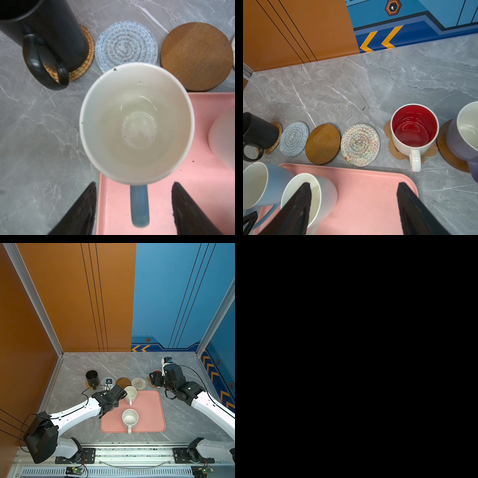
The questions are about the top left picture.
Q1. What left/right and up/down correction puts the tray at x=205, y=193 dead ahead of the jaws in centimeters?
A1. Translate 9.6cm to the right and 7.9cm down.

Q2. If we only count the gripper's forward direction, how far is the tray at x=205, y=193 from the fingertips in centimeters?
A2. 5.1cm forward.

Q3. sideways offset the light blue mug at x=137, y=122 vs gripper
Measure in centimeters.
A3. About 0.6cm to the right.

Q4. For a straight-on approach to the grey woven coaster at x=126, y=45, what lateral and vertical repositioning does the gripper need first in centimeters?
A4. 1.1cm to the left and 8.6cm up, then it's aligned.

